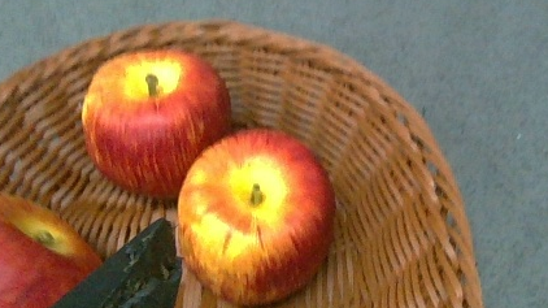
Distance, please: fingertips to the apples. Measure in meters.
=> 0.110
